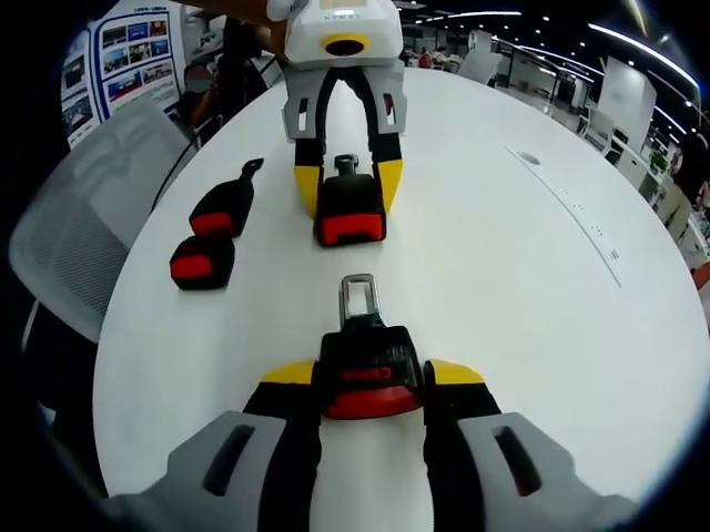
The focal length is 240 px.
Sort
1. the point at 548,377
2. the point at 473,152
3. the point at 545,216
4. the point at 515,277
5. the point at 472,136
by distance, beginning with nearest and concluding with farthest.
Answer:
the point at 548,377, the point at 515,277, the point at 545,216, the point at 473,152, the point at 472,136

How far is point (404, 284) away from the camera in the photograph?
16.0 centimetres

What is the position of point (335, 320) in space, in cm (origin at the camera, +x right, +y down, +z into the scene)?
(-1.7, 3.8, 14.4)

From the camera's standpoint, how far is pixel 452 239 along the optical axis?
18.4 centimetres

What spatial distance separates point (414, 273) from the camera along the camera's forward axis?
0.541ft

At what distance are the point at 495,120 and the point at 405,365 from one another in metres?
0.588

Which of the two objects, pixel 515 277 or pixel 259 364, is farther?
pixel 515 277

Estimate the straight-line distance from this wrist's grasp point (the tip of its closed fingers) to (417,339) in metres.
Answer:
0.033

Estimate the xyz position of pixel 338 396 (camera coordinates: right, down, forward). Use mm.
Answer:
(-11, 62, 93)

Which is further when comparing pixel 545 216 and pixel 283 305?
pixel 545 216

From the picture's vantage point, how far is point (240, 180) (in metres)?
0.209

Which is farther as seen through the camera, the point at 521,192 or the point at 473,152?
the point at 473,152

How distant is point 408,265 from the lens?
16.9 cm

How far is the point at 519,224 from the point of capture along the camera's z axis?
19.8cm

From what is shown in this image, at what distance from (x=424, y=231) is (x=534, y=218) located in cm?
13.8

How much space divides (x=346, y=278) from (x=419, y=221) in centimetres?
8.8

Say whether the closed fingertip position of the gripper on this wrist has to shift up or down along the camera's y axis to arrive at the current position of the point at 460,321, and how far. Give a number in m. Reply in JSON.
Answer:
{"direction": "up", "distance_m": 0.021}

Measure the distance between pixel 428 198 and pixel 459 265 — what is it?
8.1cm

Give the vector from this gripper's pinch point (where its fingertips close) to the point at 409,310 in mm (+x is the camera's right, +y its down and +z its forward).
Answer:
(26, -29, 22)

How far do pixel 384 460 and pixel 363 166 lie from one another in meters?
0.272

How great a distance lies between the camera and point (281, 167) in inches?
10.46

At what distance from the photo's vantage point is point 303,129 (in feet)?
0.533

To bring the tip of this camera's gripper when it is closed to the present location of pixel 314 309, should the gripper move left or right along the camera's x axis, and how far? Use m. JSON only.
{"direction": "left", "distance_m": 0.036}

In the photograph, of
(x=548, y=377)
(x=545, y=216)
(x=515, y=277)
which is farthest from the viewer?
(x=545, y=216)

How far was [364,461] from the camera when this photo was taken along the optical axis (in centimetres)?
9.0

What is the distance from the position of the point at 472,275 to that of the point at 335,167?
0.184 m

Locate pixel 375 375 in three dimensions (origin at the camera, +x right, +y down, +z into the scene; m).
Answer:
(0.006, 0.053, 0.099)
